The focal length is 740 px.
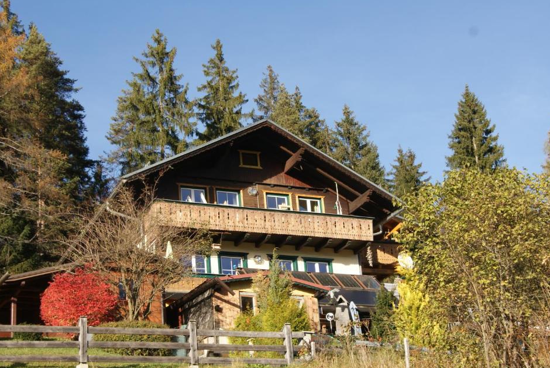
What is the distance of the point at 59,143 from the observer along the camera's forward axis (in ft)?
146

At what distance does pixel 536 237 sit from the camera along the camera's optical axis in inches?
572

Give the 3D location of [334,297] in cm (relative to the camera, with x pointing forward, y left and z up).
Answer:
(2783, -223, -427)

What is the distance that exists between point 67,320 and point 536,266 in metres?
14.7

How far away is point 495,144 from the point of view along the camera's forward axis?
48.1 m

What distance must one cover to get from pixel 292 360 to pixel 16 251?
20.0 m

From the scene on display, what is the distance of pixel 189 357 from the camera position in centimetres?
1668

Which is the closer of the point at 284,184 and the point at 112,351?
the point at 112,351

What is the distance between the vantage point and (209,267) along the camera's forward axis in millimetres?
30293

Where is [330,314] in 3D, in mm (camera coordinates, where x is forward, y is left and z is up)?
(25918, -1958, -4573)

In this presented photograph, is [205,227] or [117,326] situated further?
[205,227]

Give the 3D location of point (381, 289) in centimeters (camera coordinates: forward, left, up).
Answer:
(2634, -378, -377)

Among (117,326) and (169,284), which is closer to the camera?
(117,326)

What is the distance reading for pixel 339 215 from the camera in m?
33.0

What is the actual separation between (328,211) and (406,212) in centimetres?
1808

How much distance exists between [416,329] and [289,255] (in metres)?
12.7

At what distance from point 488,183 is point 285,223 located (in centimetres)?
1709

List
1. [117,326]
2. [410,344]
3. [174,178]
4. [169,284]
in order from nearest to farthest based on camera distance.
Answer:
1. [410,344]
2. [117,326]
3. [169,284]
4. [174,178]

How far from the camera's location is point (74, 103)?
48.7m

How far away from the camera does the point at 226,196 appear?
32750mm

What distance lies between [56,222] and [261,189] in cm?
1094

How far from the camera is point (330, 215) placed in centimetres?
3267

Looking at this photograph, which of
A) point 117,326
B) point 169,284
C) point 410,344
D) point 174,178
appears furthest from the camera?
point 174,178
